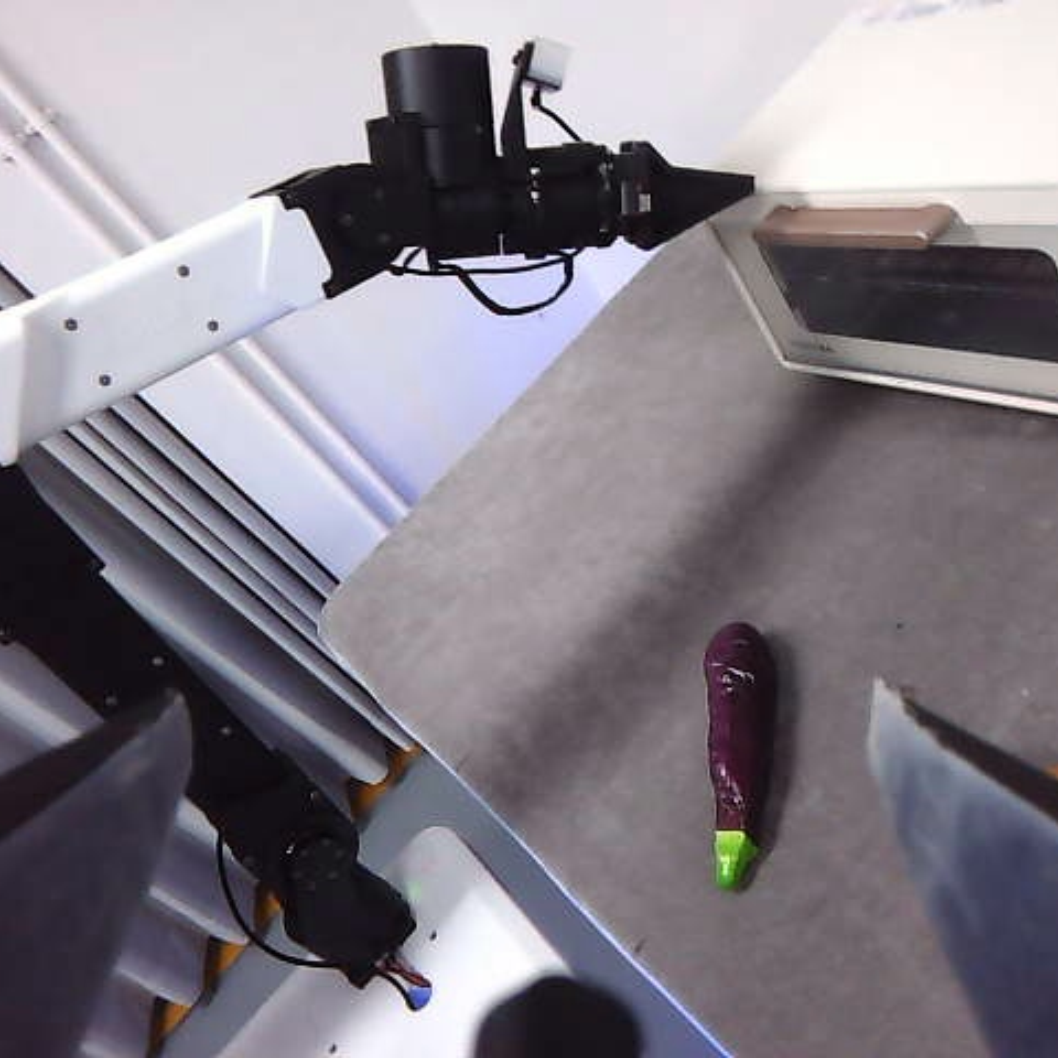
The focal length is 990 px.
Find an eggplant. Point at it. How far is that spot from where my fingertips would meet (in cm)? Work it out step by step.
Where the fingertips would meet: pixel (543, 717), depth ≈ 13.4 cm
Eggplant: pixel (739, 671), depth ≈ 61.5 cm
Ahead = object depth - fingertip depth = 61.5 - 13.4 = 48.1 cm
Right of the fingertips ≈ 12.1 cm
Down from the fingertips ≈ 6.4 cm
Distance = √(ahead² + right² + down²) = √(48.1² + 12.1² + 6.4²) = 50.0 cm
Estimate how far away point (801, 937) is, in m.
0.52
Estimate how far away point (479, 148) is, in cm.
54.5
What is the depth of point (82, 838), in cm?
8.2
